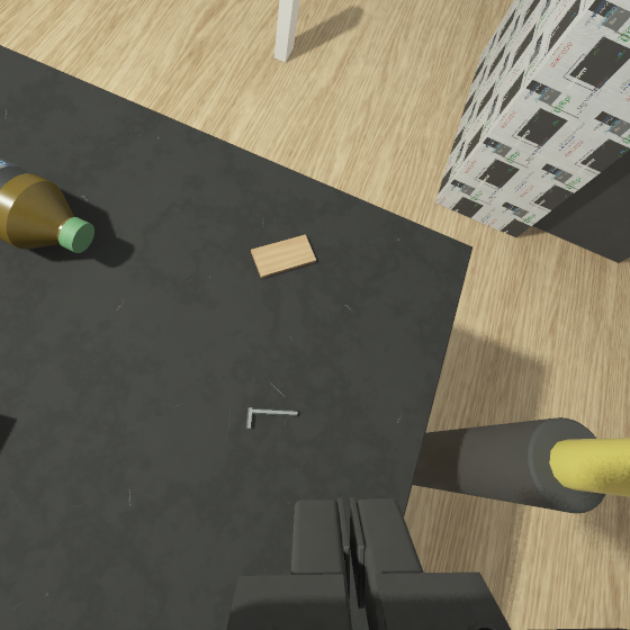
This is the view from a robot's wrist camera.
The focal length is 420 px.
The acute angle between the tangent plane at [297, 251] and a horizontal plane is 0°.
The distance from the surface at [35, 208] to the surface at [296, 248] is 23.9cm.
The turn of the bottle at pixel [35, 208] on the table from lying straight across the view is 24°.
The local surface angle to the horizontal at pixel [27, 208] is 36°.
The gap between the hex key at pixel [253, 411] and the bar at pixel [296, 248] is 13.4cm.
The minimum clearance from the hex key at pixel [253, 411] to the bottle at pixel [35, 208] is 21.2cm.
